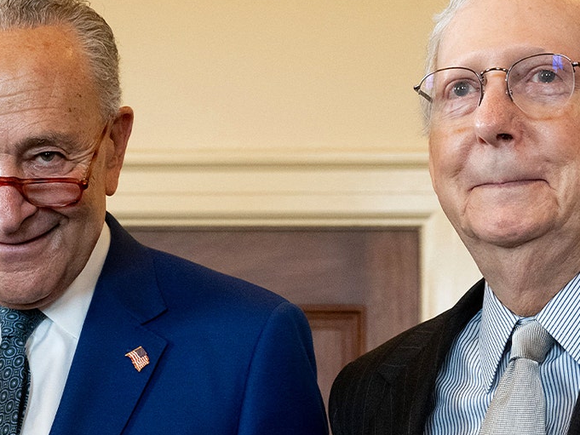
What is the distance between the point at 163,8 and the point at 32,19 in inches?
76.1

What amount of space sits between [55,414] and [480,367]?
60 cm

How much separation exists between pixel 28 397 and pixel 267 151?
1910mm

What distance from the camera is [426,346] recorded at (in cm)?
181

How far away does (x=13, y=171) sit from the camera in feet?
4.93

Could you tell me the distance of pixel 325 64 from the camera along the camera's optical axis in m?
3.44

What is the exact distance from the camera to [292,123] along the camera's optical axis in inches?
135

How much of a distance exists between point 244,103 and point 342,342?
767mm

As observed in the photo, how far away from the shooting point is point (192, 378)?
1.59 meters

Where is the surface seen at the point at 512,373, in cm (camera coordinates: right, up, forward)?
(30, -21, 158)

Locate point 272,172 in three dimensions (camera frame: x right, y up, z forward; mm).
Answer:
(-50, 131, 3426)

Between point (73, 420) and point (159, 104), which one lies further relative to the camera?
point (159, 104)

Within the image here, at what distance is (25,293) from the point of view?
156 cm

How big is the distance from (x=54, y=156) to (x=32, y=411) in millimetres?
344

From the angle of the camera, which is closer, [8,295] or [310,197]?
[8,295]

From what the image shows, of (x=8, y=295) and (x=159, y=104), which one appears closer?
(x=8, y=295)

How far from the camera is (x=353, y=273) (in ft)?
11.5

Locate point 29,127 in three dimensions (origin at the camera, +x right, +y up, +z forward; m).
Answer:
(-0.33, 0.11, 1.49)

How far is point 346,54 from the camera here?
11.3 feet

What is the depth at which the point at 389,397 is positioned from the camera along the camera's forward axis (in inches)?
70.7

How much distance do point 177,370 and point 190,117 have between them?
190cm
